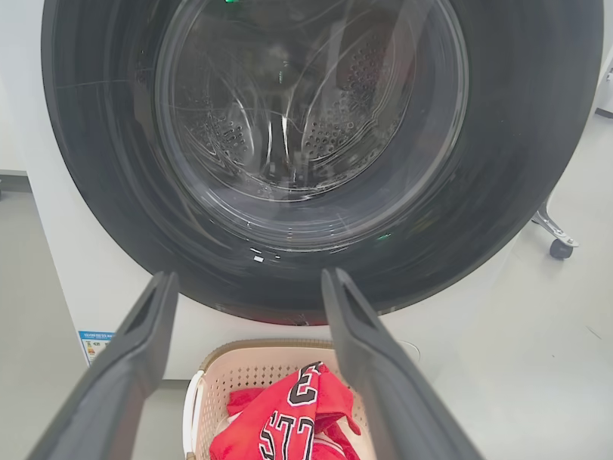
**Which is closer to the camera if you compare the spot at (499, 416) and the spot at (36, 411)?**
The spot at (36, 411).

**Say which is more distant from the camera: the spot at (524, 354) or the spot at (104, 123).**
The spot at (524, 354).

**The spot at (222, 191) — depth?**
17.1 inches.

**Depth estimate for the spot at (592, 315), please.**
36.7 inches.

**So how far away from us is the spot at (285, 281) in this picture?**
17.4 inches.

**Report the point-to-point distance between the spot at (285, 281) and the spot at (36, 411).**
17.0 inches.

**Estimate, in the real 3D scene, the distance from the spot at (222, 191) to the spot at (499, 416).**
22.8 inches.

